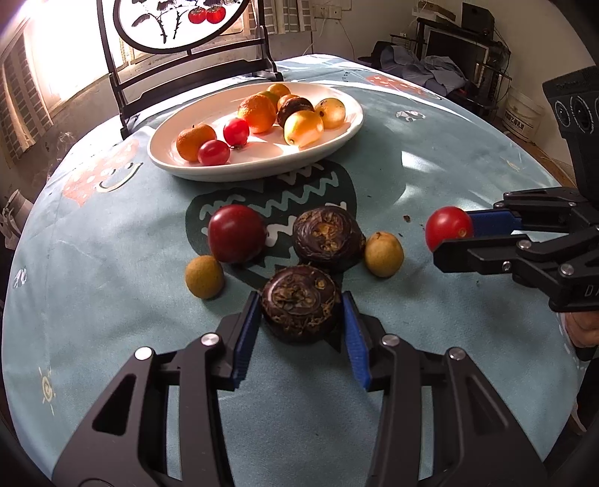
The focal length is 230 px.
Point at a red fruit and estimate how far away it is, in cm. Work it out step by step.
Pixel: (236, 229)
Edge pixels: (207, 233), (266, 233)
Span in the image = 266 - 207 = 59 px
Actual span ≈ 3.7 cm
Depth = focal length * actual span / span in the image = 230 * 3.7 / 59 = 14.4 cm
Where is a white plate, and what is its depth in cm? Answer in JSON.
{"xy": [262, 153], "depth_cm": 22.1}
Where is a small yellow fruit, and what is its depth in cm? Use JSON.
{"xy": [383, 252], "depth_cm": 12.7}
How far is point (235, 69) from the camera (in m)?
0.407
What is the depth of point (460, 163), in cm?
20.9
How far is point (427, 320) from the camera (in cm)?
11.9
